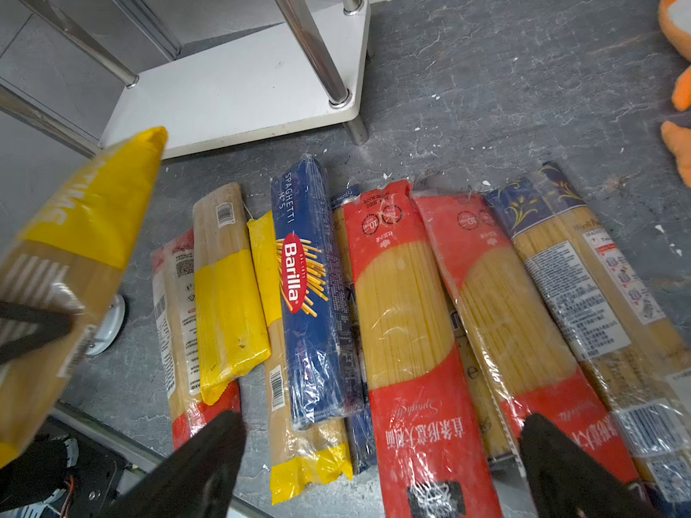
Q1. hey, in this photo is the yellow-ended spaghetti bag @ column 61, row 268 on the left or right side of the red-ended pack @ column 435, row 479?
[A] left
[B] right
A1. [A] left

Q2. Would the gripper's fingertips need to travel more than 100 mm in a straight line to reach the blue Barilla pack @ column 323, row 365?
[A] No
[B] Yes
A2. [B] Yes

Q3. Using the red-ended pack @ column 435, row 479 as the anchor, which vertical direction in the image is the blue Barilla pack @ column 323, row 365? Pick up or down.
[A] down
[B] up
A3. [B] up

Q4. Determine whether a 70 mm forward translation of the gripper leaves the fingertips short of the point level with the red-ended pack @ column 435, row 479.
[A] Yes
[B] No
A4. [B] No

